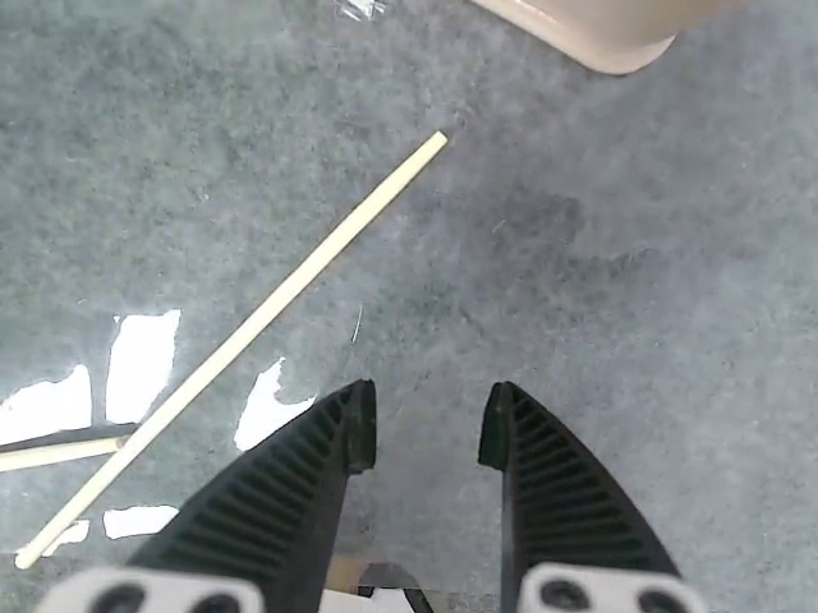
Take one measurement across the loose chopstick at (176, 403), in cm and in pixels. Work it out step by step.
Physical span ≈ 20.1 cm
Endpoints: (17, 565), (442, 134)
Span in the image = √((442 - 17)² + (565 - 134)²) = 605 px
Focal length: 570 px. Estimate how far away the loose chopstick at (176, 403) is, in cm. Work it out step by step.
Depth = focal length × physical span / span in the image = 570 × 20.1 / 605 = 18.9 cm
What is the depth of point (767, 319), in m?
0.196
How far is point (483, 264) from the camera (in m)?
0.187
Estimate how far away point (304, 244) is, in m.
0.182
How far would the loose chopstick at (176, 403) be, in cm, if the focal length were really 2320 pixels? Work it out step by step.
Depth = focal length × physical span / span in the image = 2320 × 20.1 / 605 = 77.1 cm
